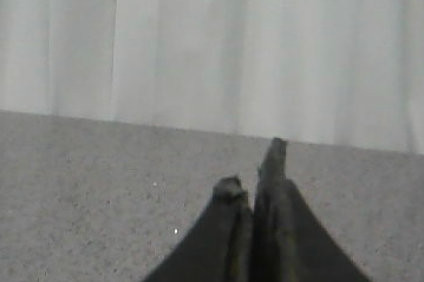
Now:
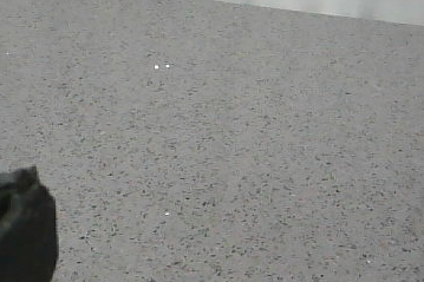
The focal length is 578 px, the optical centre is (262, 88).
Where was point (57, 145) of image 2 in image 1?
[66, 248]
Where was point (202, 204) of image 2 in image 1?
out of view
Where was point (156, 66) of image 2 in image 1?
[155, 184]
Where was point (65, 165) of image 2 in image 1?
[74, 264]
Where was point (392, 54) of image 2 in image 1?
[366, 174]
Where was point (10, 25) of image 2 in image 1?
[24, 152]
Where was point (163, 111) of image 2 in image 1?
[161, 220]
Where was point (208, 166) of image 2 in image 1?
hidden
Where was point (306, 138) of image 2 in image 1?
hidden
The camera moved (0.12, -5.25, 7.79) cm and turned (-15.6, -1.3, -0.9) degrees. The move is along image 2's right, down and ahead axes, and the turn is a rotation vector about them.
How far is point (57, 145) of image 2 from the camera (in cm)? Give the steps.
Same point in image 1: (66, 248)
Lens distortion: small
Without the rotation = (66, 248) rotated by (15.6, 1.3, 0.9) degrees = (86, 83)
Disparity in y = 83 − 145 = -62 px
Pixels from centre = 83 − 88 = -5 px
Depth = (focal length × move down − pixels from centre × move ahead) / disparity = (578 × (-5.25) − (-5) × 7.79) / (-62) = (-3034.5 − (-38.95)) / (-62) = -2995.55 / (-62) = 48.3 cm
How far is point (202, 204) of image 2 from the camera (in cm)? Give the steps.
Same point in image 1: out of view, so can't triangulate
Depth by eye ≈ 43.8 cm
